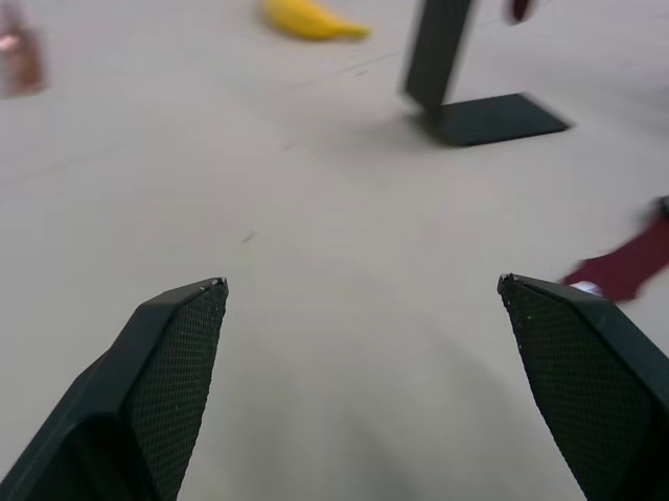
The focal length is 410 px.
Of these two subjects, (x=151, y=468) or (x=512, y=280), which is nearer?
(x=151, y=468)

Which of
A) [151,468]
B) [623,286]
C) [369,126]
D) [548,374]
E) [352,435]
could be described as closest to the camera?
[151,468]

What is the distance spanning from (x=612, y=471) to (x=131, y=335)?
0.081 meters

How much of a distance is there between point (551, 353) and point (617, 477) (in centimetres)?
2.3

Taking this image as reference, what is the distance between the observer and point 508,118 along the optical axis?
0.900ft

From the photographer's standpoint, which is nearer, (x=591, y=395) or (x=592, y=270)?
(x=591, y=395)

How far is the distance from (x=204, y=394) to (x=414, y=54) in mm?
258

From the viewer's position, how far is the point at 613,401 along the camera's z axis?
0.063 metres

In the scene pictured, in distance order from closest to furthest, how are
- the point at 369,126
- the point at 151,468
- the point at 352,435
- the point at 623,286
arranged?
the point at 151,468, the point at 352,435, the point at 623,286, the point at 369,126

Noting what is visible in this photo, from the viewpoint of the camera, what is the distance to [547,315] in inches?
3.23

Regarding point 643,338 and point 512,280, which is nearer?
point 643,338

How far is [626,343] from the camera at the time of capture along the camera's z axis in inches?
2.53

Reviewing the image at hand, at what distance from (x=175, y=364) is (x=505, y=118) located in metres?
0.273

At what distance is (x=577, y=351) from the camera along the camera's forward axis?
0.072 metres

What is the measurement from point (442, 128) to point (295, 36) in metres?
0.209

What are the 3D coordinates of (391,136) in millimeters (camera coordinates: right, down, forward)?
(39, -73, 263)

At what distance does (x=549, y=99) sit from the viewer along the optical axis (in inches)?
11.56

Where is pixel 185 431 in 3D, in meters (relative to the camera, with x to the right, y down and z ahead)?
(-0.027, 0.034, 0.075)

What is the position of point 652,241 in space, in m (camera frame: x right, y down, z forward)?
(0.155, -0.004, 0.193)

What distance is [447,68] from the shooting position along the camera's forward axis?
24.9 cm

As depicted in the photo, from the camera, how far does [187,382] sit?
0.250 ft

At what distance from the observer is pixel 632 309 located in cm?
16.6
